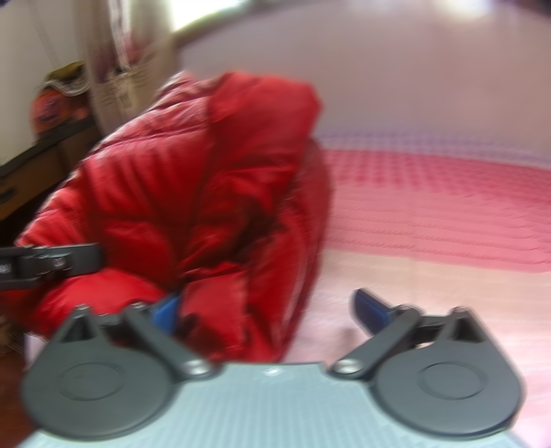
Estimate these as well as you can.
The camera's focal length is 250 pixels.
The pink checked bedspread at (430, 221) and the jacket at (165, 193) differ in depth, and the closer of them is the jacket.
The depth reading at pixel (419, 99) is 39.4 centimetres.
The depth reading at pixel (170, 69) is 63.1 centimetres.
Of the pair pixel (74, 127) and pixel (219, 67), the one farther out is pixel (74, 127).
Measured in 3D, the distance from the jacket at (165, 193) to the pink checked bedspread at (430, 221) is 24.6 centimetres.
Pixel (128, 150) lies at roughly 16.9 centimetres from the camera.
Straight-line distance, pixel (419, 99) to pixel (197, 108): 43.8 centimetres.
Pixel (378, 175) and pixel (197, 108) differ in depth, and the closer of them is pixel (197, 108).
